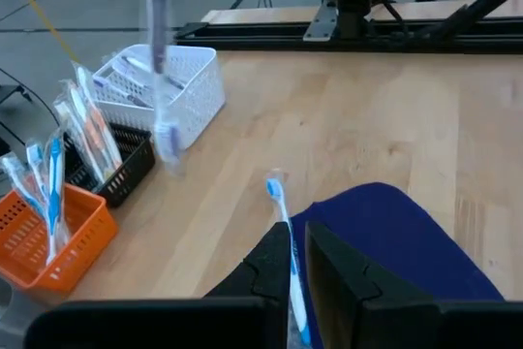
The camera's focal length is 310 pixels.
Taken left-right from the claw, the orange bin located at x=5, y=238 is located 34.3 centimeters to the left.
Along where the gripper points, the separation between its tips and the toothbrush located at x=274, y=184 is 26.8 centimeters.
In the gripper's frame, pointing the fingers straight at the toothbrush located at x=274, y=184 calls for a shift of 0.1 centimeters to the right and 8.6 centimeters down.
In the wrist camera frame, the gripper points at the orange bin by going down.
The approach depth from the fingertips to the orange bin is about 24.8 centimeters.
